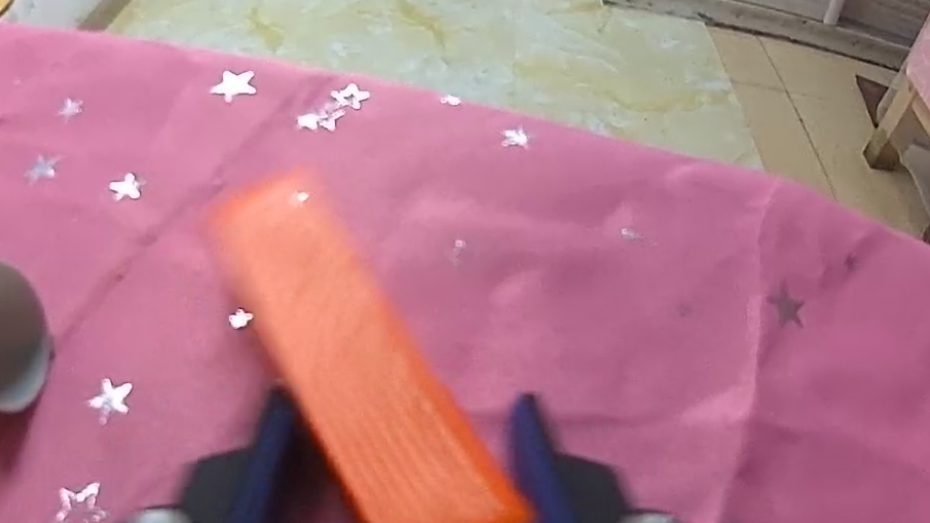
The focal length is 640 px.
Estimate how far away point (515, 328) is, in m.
0.14
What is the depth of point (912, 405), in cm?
12.1
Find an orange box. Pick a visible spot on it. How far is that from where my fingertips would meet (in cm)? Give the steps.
Where the fingertips would meet: at (406, 435), depth ≈ 12.9 cm
Orange box: at (432, 500), depth ≈ 9.4 cm
Forward = object depth - fingertip depth = 9.4 - 12.9 = -3.5 cm
Right of the fingertips ≈ 0.4 cm
Down from the fingertips ≈ 0.1 cm
Straight-line distance = sqrt(forward^2 + right^2 + down^2) = sqrt((-3.5)^2 + 0.4^2 + 0.1^2) = 3.5 cm
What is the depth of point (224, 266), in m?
0.15
